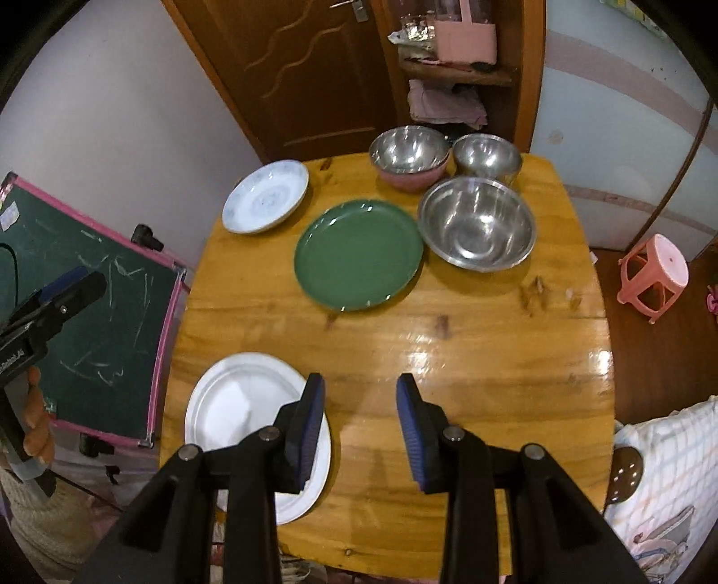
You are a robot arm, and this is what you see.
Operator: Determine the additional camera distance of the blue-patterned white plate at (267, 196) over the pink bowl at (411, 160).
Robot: About 8.6 centimeters
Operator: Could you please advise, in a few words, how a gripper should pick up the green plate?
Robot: Grip the rim gently, keeping it level.
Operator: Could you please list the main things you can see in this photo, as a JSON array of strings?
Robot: ["table", "plates", "bowls", "chalkboard", "door", "stool", "shelves", "gripper"]
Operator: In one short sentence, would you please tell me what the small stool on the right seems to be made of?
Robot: It seems to be made of plastic.
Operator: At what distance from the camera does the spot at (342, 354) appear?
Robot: About 31.7 centimeters
